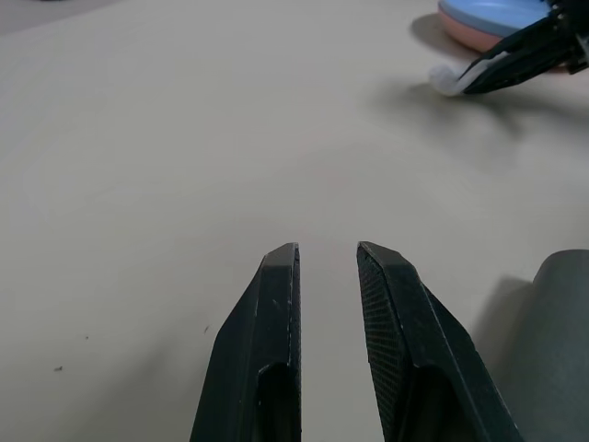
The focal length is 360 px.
Question: From the camera, how far is pixel 373,343?
Answer: Roughly 3.1 in

Question: So how much further back is pixel 514,321 than pixel 274,309, then?
Answer: Roughly 3.4 in

Question: How far is pixel 537,350 from where the picture was taken?
Answer: Roughly 5.1 in

